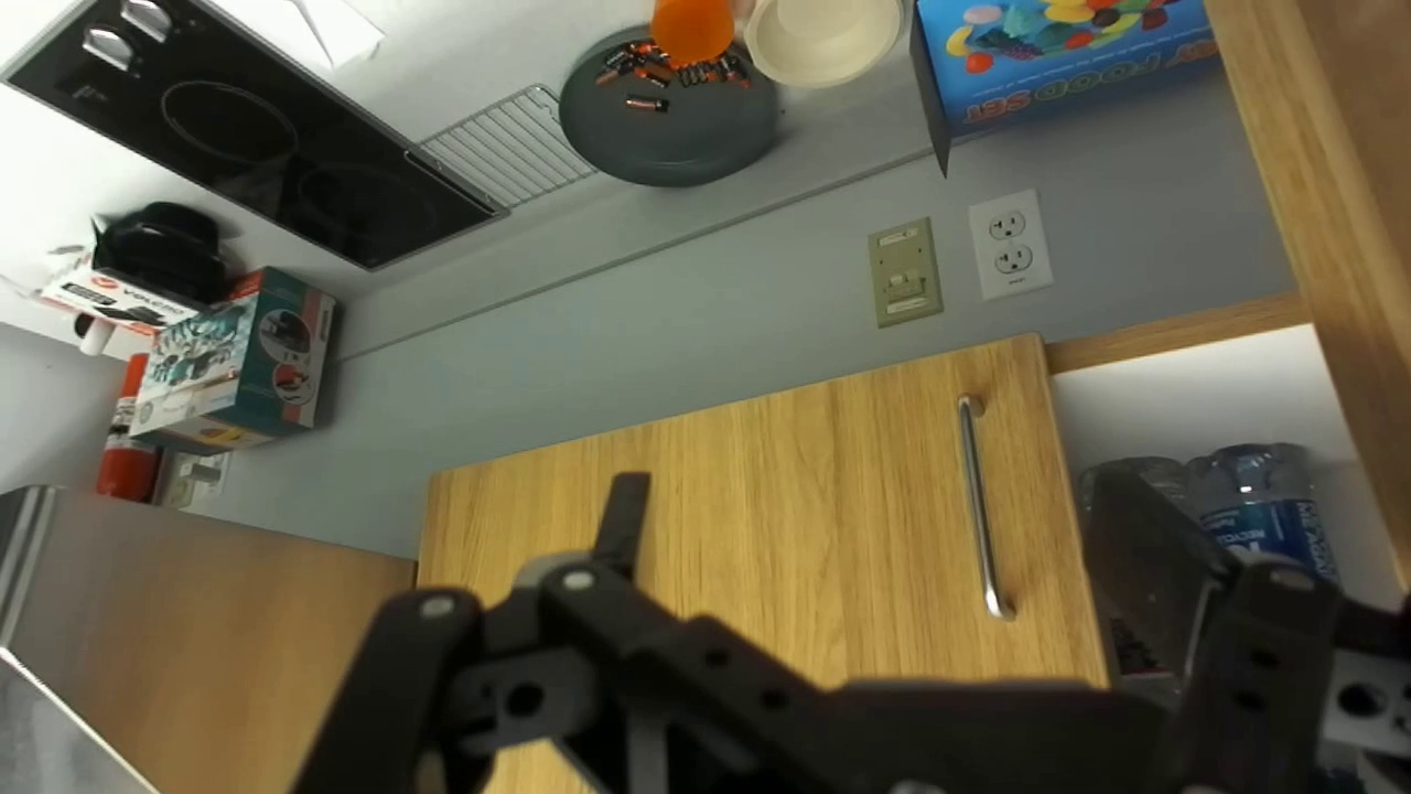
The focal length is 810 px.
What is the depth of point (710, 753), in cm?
8.5
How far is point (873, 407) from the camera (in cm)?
44.9
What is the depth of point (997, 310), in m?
0.82
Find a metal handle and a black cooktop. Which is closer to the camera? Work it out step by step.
Metal handle: pixel (972, 409), depth ≈ 40.8 cm
Black cooktop: pixel (144, 67), depth ≈ 89.3 cm
Comparison: 40.8 < 89.3
Closer to the camera: metal handle
